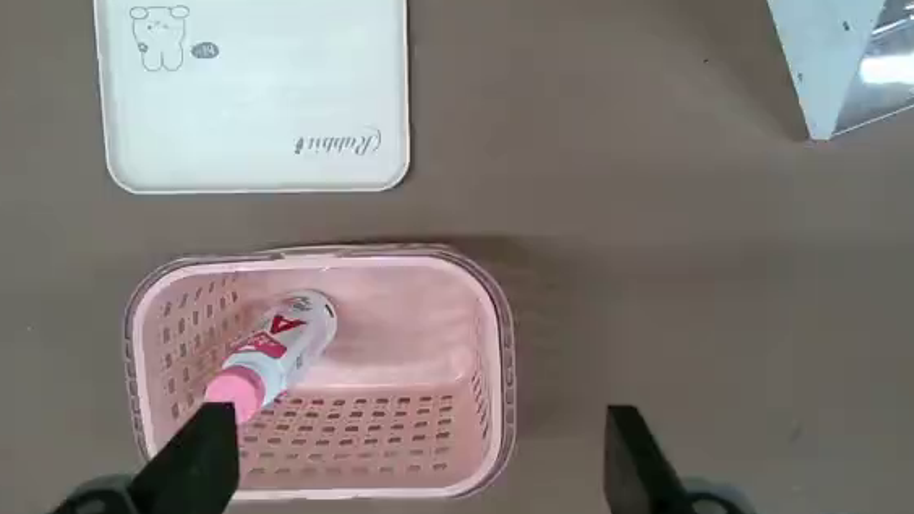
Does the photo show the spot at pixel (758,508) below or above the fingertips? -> below
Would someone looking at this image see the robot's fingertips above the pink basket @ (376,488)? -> yep
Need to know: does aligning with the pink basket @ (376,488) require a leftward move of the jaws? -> yep
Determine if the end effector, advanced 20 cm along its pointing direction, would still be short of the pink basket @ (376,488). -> yep
